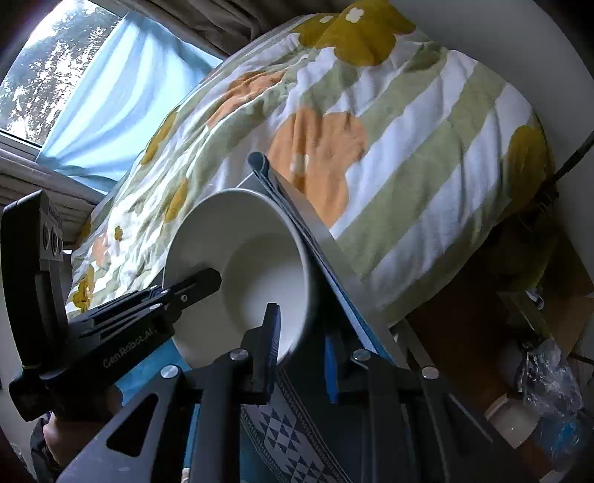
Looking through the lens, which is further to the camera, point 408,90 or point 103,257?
point 103,257

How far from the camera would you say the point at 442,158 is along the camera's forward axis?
0.28m

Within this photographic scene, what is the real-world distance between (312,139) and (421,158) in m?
0.20

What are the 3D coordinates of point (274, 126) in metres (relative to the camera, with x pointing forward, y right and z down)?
(0.448, -0.053, -0.282)

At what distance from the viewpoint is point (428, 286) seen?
0.33m

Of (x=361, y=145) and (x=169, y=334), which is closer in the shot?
(x=169, y=334)

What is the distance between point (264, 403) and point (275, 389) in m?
0.09

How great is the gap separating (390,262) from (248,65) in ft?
2.40

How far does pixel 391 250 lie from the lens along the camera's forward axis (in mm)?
305

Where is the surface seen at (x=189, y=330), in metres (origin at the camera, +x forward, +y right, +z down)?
(0.142, -0.077, 0.054)

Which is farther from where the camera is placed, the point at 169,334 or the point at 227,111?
the point at 227,111

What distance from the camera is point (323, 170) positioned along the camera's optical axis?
37.2 cm

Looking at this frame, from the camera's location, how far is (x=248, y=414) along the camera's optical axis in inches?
5.80

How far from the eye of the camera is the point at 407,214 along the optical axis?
295mm

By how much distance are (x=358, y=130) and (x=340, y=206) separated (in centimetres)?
15.0

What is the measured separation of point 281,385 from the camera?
13.8cm

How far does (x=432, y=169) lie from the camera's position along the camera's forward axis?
281 mm

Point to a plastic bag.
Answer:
(535, 401)
